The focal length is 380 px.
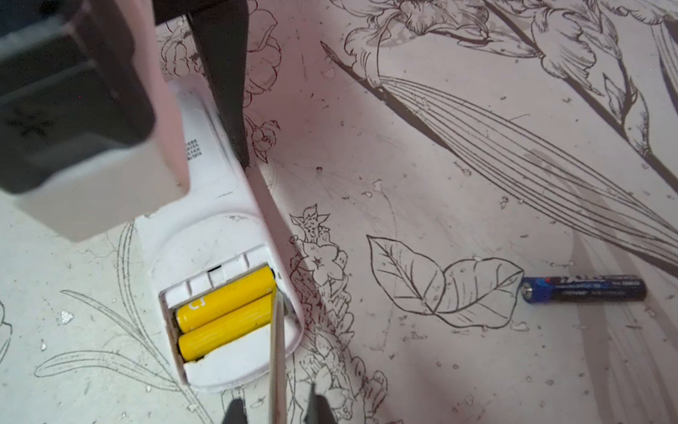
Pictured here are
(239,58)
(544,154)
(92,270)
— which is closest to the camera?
(239,58)

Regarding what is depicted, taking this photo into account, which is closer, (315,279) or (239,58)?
(239,58)

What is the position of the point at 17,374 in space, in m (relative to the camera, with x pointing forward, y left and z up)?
(0.146, 0.141, -0.067)

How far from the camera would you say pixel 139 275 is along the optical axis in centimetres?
16.6

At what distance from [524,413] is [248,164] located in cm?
14.8

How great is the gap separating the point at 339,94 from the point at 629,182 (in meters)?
0.141

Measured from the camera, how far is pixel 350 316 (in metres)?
0.166

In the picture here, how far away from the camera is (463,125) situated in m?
0.208

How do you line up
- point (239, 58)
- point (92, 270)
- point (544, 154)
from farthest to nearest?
point (544, 154) → point (92, 270) → point (239, 58)

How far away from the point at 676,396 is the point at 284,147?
7.17 inches

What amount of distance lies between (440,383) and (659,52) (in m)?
0.205

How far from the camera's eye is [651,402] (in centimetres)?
16.3

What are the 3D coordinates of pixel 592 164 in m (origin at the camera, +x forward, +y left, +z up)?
(0.203, -0.117, 0.021)

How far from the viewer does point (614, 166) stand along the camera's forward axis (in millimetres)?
203

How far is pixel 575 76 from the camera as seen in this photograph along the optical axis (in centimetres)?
22.4

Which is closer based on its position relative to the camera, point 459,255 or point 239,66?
point 239,66

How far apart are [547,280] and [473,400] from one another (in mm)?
54

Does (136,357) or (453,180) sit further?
(453,180)

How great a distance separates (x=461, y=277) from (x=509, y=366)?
0.036m

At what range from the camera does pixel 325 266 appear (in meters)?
0.174

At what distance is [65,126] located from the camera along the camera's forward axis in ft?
0.171

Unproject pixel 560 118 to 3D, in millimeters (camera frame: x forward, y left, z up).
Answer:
(213, -109, 44)

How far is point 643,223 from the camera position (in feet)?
0.630
